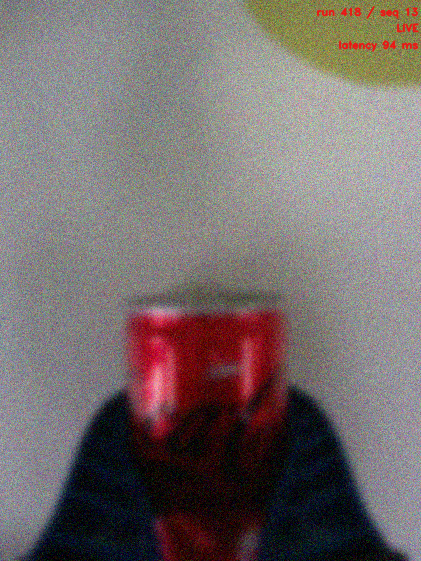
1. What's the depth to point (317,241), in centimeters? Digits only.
14.4
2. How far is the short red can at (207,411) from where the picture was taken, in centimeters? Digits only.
10.8
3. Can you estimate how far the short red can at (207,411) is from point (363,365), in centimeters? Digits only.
7.6
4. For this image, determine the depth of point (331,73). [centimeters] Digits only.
14.3
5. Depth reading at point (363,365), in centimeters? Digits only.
14.5
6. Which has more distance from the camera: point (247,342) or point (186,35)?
point (186,35)
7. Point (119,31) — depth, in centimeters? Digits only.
14.2
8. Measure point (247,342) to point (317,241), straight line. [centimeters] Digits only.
5.9
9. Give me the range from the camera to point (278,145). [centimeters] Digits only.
14.3
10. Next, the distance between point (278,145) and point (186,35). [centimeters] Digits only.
6.0
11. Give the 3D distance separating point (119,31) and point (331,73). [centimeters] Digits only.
9.0
